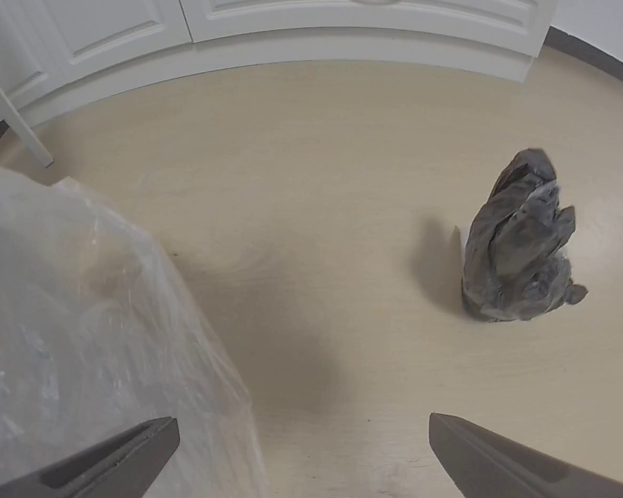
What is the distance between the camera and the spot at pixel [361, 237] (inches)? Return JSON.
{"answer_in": 12.6}
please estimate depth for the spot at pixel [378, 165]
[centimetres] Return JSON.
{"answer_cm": 38.5}
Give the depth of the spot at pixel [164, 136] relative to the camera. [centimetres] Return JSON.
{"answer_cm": 46.8}
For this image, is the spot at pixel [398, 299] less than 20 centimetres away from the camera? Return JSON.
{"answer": false}
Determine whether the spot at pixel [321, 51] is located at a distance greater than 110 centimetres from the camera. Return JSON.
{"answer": false}
